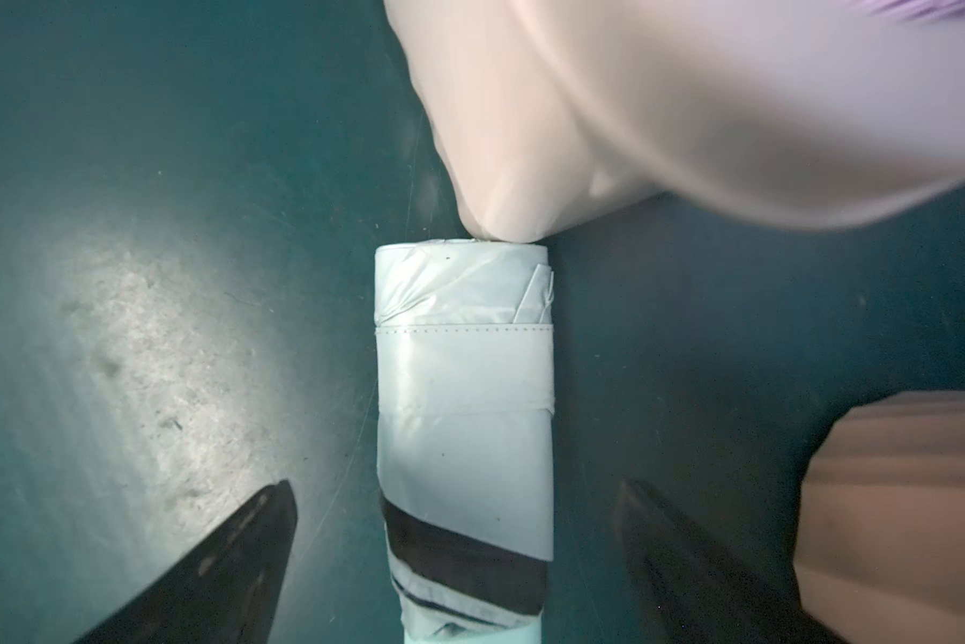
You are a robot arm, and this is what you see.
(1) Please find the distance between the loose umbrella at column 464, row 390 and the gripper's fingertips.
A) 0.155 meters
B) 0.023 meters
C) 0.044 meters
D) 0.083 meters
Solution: C)
